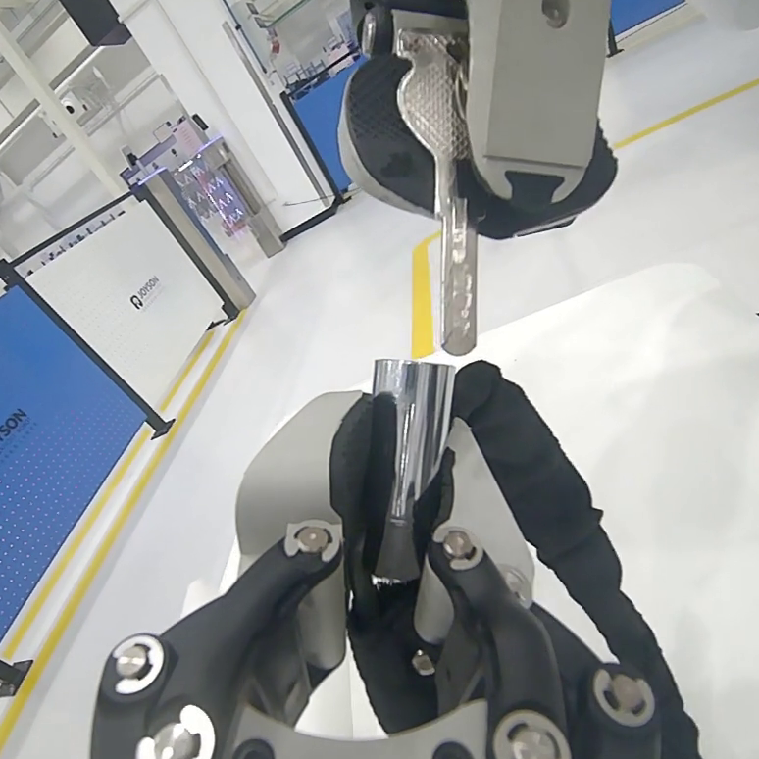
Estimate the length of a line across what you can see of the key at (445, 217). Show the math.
Physical span ≈ 6.6 cm
Opposite edges: (422, 32), (463, 354)
Span in the image = √((463 − 422)² + (354 − 32)²) = 325 px
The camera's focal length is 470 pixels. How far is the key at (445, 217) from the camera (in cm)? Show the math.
Distance = focal length × physical span / span in the image = 470 × 6.6 / 325 = 9.5 cm
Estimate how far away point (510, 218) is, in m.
0.091
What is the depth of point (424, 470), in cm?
10.4
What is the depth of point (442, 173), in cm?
9.0
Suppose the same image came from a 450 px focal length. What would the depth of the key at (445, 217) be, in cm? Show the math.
Distance = focal length × physical span / span in the image = 450 × 6.6 / 325 = 9.1 cm
